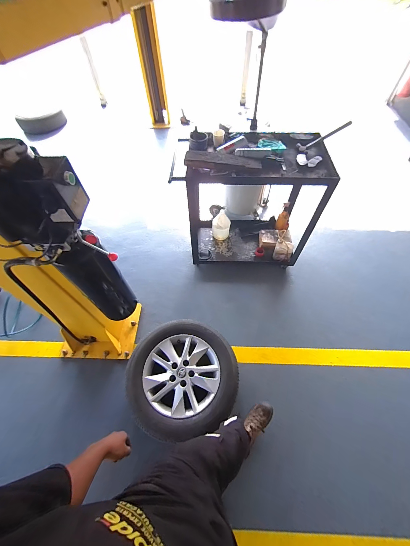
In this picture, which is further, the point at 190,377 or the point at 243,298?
the point at 243,298

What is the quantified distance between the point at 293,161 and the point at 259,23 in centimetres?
72.5

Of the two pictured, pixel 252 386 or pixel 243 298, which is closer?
pixel 252 386

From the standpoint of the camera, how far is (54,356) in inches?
60.54

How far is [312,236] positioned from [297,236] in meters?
0.241

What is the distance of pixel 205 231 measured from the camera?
201.1 centimetres

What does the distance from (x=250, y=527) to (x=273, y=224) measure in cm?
195.6

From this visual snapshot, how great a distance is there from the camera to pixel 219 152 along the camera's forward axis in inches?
51.43

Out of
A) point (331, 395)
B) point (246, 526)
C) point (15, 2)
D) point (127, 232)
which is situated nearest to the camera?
point (15, 2)

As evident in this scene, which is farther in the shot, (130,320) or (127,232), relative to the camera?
(127,232)

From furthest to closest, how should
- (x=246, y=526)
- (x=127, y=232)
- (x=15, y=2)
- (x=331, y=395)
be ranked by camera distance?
(x=127, y=232)
(x=331, y=395)
(x=246, y=526)
(x=15, y=2)

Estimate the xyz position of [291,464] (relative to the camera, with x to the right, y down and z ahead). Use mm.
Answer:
(500, 1105, 1331)

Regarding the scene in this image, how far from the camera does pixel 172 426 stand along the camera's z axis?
1.180 meters

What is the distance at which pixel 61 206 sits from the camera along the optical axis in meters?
0.621

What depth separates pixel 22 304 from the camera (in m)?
1.603

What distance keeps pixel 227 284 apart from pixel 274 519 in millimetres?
1367

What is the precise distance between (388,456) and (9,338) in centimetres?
241.6

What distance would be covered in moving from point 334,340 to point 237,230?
1.122 meters

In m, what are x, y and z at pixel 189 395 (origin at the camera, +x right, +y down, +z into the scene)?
(-0.085, 0.660, 1.244)

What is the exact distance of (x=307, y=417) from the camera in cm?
141.6

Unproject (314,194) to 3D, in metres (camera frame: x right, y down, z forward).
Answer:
(0.801, -0.576, 1.693)

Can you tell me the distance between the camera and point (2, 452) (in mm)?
1312

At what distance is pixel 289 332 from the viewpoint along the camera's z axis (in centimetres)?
156.7
